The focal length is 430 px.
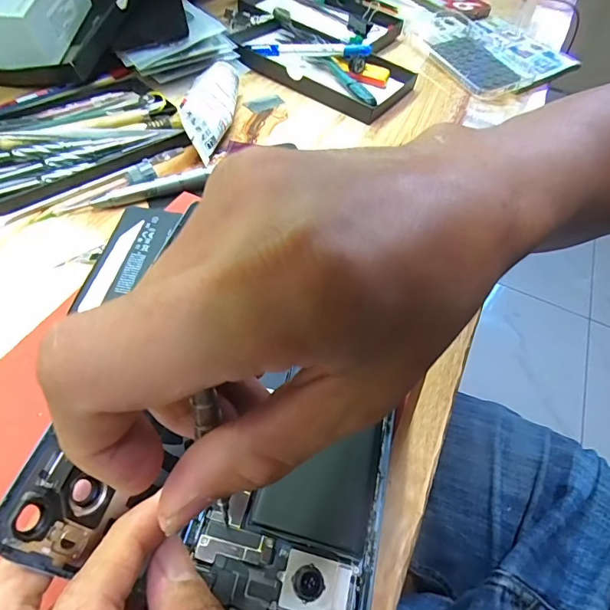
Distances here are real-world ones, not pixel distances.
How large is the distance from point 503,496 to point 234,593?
0.982 ft

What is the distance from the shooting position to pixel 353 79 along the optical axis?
17.23 inches

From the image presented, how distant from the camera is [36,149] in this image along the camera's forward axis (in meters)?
0.307

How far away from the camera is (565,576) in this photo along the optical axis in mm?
333

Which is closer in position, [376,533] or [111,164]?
[376,533]

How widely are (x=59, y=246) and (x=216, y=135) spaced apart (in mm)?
149

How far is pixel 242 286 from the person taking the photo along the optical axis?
73 millimetres

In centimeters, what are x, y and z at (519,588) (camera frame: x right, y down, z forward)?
(15.6, 20.6, 31.6)

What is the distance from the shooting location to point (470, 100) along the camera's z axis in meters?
0.465

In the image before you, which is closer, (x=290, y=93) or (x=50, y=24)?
(x=50, y=24)

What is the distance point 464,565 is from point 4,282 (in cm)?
40.9

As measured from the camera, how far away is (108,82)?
38.0 cm

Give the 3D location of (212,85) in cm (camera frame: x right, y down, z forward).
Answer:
(-7.7, -18.3, 36.2)

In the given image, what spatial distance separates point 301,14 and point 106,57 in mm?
307

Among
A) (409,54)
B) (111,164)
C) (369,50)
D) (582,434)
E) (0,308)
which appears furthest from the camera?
(582,434)

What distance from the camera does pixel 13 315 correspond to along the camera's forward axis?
0.244m

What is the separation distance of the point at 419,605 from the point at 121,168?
16.64 inches

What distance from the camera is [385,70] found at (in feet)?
1.463

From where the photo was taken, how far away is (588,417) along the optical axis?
119.4 centimetres

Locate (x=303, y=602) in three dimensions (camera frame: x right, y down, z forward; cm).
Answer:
(0.0, 11.4, 16.7)

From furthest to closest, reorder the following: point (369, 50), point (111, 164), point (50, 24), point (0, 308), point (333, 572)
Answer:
point (369, 50) → point (50, 24) → point (111, 164) → point (0, 308) → point (333, 572)

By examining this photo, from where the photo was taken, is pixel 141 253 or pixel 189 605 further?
pixel 141 253

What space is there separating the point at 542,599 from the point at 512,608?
1.04 inches
